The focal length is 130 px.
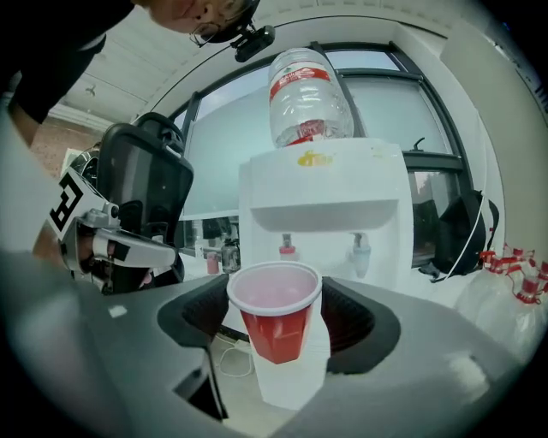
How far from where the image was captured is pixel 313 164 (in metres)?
0.183

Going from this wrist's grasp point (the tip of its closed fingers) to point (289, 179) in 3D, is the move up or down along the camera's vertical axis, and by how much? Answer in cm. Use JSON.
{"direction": "up", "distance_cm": 11.1}

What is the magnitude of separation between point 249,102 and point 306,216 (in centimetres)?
134.8

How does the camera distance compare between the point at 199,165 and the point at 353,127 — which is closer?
the point at 353,127

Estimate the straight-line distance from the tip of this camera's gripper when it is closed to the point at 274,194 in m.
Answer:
0.131

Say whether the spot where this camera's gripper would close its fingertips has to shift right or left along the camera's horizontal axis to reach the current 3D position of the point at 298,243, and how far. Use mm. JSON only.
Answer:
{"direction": "right", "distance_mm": 48}

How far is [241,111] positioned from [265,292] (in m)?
1.417

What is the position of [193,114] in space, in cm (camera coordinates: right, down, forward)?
(-106.1, -134.2, 127.0)

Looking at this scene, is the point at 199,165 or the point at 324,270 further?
the point at 199,165

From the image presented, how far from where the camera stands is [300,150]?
0.190 metres

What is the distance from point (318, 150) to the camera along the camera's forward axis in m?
0.181

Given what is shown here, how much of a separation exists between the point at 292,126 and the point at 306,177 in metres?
0.162

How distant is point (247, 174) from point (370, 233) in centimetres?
23.2

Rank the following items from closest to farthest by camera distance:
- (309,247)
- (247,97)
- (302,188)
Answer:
(302,188) → (309,247) → (247,97)

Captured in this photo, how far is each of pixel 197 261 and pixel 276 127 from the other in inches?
42.39

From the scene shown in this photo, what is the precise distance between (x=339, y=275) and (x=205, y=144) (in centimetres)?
153.6

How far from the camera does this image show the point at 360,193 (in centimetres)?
16.1

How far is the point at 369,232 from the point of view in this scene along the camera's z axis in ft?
0.596

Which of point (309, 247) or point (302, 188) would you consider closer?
point (302, 188)

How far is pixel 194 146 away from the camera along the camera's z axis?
1221 millimetres

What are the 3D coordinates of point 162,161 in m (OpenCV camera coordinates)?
(-0.450, -0.221, 0.398)

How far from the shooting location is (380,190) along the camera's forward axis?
0.152 m

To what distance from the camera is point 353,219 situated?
0.184m

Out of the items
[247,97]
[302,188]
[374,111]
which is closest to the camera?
[302,188]

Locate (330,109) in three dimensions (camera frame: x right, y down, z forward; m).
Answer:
(0.124, -0.237, 0.227)

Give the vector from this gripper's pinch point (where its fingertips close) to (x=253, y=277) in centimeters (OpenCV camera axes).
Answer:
(-1.1, -0.4, -0.9)

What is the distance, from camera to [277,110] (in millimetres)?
279
